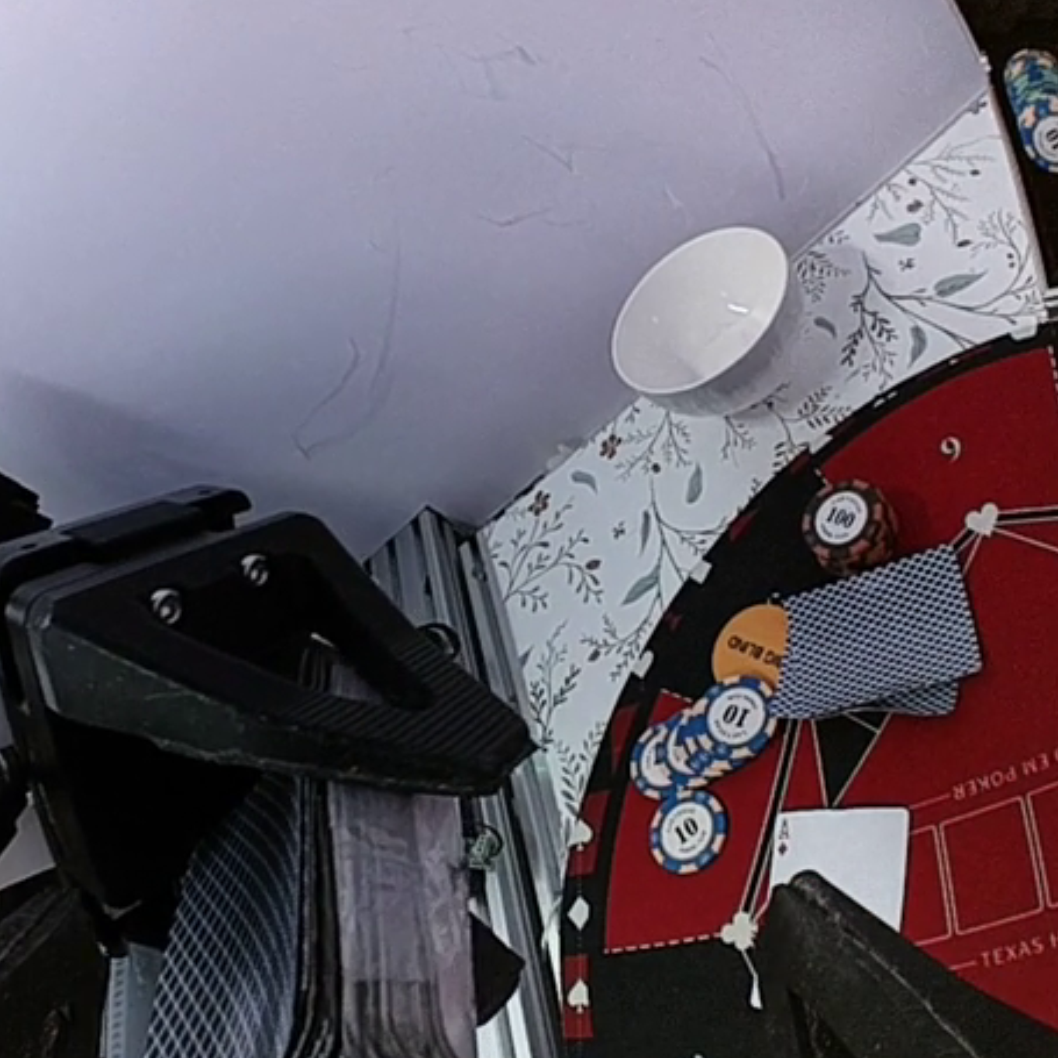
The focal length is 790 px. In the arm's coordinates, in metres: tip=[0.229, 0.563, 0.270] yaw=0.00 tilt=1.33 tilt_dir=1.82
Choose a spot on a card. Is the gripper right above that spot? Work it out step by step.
Card: pixel (852, 847)
Where the gripper would land: (430, 935)
Offset right in the picture ≈ -0.009 m (measured parallel to the ground, though from here the point appears right of the landing spot)
Offset up in the picture ≈ 0.069 m
Picture right, in the arm's axes = (cos(yaw), sin(yaw)) = (cos(0.00), sin(0.00)) = (1.000, 0.000)
Picture up, in the arm's axes = (-sin(yaw), cos(yaw)) = (0.000, 1.000)
Move = offset right × picture right + offset up × picture up = -0.009 × (1.000, 0.000) + 0.069 × (0.000, 1.000) = (-0.009, 0.069) m
Target = tip + move = (0.229, 0.563) + (-0.009, 0.069) = (0.220, 0.632) m
Distance to move = √((-0.009)² + 0.069²) = 0.070 m
Lined up (within 0.02 m)? 0.070 ≥ 0.02, so no
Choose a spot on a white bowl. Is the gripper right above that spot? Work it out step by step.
White bowl: pixel (703, 331)
Where the gripper would land: (430, 935)
Offset right in the picture ≈ 0.027 m
Offset up in the picture ≈ 0.365 m
Picture right, in the arm's axes = (cos(yaw), sin(yaw)) = (cos(0.00), sin(0.00)) = (1.000, 0.000)
Picture up, in the arm's axes = (-sin(yaw), cos(yaw)) = (0.000, 1.000)
Move = offset right × picture right + offset up × picture up = 0.027 × (1.000, 0.000) + 0.365 × (0.000, 1.000) = (0.027, 0.365) m
Target = tip + move = (0.229, 0.563) + (0.027, 0.365) = (0.256, 0.928) m
Distance to move = √(0.027² + 0.365²) = 0.366 m
Lined up (within 0.02 m)? 0.366 ≥ 0.02, so no
